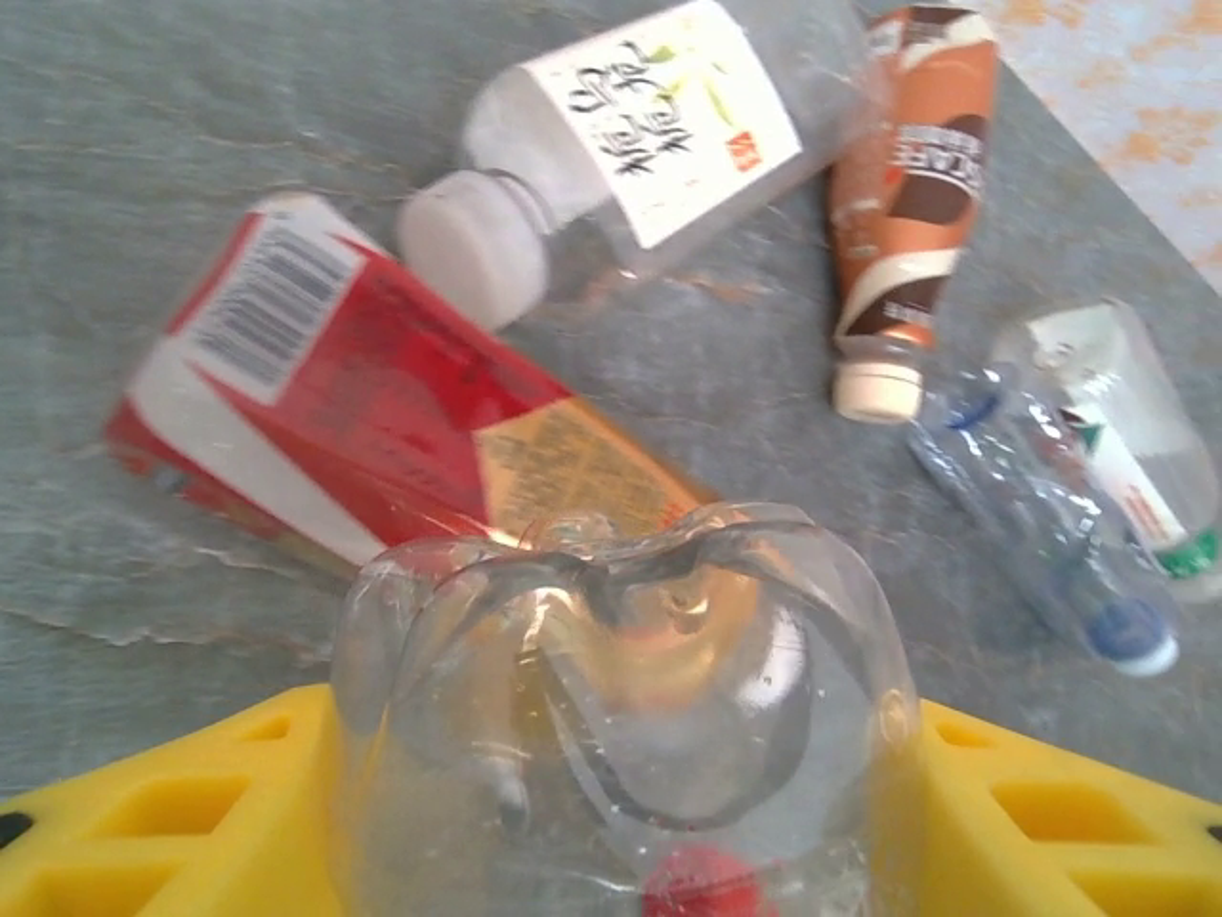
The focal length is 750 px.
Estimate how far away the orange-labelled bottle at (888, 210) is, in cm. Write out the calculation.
Physical size ≈ 5.5 cm
Opposite edges: (831, 201), (971, 224)
Size in pixels = √((971 - 831)² + (224 - 201)²) = 142 px
Distance = focal length · physical size / size in pixels = 750 · 5.5 / 142 = 29.0 cm
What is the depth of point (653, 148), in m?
0.21
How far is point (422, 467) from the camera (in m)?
0.14
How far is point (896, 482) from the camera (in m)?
0.33
